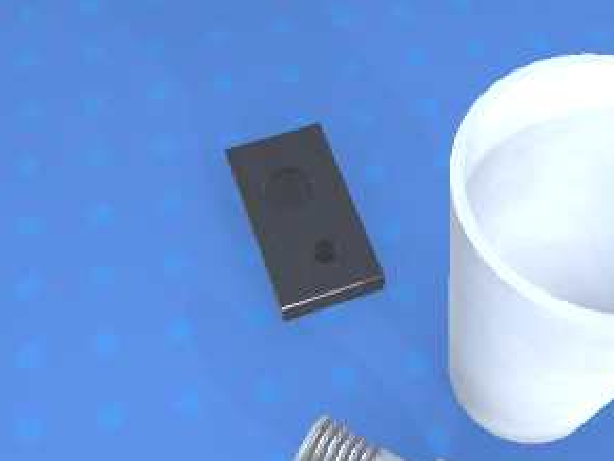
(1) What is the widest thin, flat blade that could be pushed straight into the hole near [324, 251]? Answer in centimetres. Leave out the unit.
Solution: 1
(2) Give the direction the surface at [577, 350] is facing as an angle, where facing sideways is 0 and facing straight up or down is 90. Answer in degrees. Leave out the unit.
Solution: 5
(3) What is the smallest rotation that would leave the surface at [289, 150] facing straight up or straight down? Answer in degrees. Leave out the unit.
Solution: 0
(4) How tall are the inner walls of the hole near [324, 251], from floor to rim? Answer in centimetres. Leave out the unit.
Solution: 1
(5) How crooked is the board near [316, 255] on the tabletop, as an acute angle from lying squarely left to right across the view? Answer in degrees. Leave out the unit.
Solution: 71
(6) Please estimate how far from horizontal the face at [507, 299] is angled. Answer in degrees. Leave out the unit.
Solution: 85
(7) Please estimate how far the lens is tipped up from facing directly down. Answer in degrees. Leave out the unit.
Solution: 29
